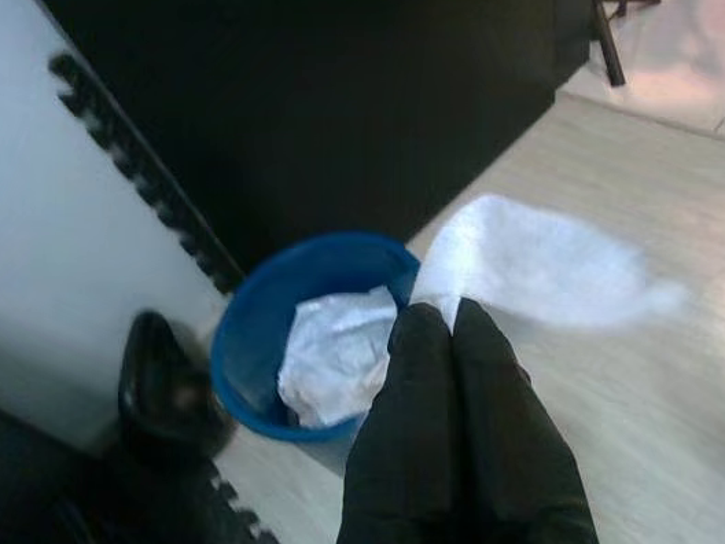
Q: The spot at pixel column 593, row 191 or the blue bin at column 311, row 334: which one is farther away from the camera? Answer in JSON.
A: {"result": "spot at pixel column 593, row 191"}
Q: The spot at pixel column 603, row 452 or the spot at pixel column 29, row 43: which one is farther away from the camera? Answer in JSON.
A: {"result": "spot at pixel column 603, row 452"}
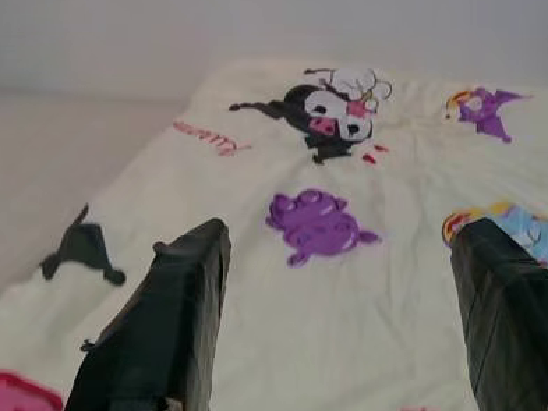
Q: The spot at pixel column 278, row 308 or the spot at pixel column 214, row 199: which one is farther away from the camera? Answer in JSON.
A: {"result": "spot at pixel column 214, row 199"}
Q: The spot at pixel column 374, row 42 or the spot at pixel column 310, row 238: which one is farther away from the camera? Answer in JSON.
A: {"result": "spot at pixel column 374, row 42"}
